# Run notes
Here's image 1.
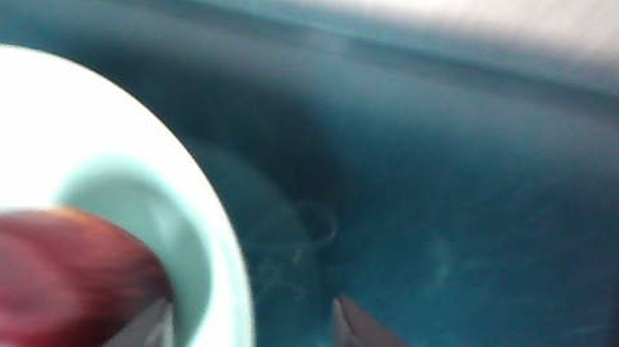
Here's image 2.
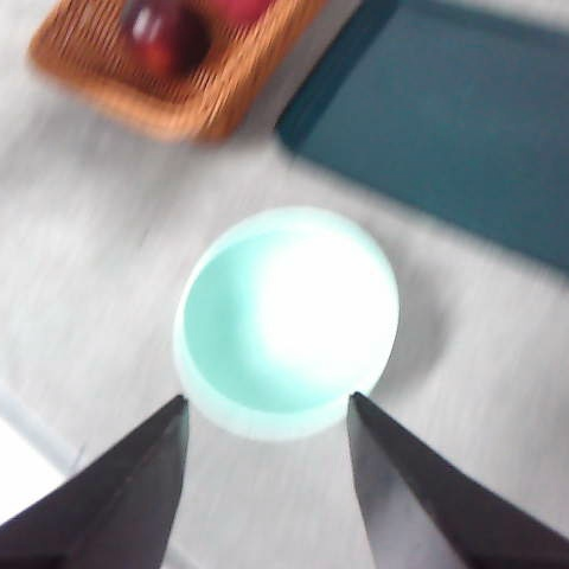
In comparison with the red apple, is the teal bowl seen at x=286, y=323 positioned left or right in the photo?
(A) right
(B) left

(A) right

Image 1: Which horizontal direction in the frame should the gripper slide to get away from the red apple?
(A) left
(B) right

(B) right

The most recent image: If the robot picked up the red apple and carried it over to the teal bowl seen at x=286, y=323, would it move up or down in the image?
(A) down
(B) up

(A) down

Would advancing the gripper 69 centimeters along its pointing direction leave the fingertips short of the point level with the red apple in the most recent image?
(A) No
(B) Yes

(A) No

